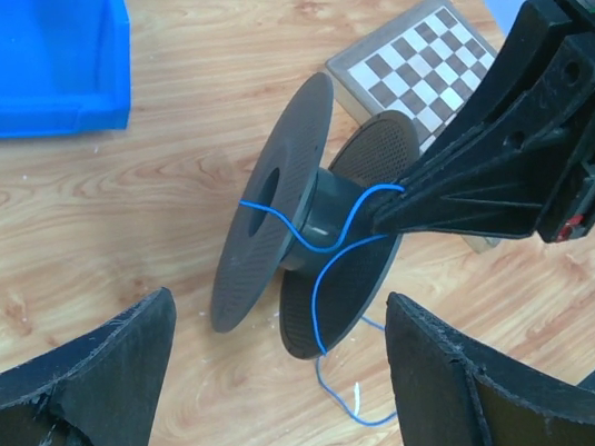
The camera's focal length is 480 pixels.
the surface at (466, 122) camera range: 22.4 cm.
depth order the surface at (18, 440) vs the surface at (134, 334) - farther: The surface at (134, 334).
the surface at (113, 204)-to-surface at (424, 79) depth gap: 21.1 cm.
